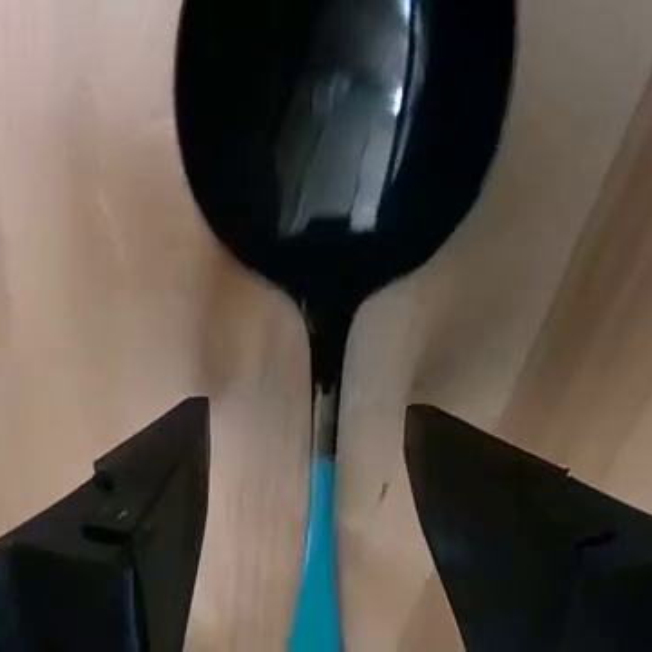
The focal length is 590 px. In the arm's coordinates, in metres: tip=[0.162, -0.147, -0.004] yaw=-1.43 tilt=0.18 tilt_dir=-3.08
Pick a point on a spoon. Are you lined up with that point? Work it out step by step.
Spoon: at (341, 165)
Spot straight below the gripper: (308, 402)
Offset right in the picture ≈ 0.003 m
Offset up in the picture ≈ 0.048 m
Picture right, in the arm's axes = (cos(yaw), sin(yaw)) = (cos(-1.43), sin(-1.43)) = (0.140, -0.990)
Picture up, in the arm's axes = (-sin(yaw), cos(yaw)) = (0.990, 0.140)
Move = offset right * picture right + offset up * picture up = 0.003 * (0.140, -0.990) + 0.048 * (0.990, 0.140) = (0.048, 0.004) m
Goal = tip + move = (0.162, -0.147) + (0.048, 0.004) = (0.210, -0.143) m
Length of the move = sqrt(0.048^2 + 0.004^2) = 0.048 m
Lined up (within 0.02 m)? 0.048 >= 0.02, so no
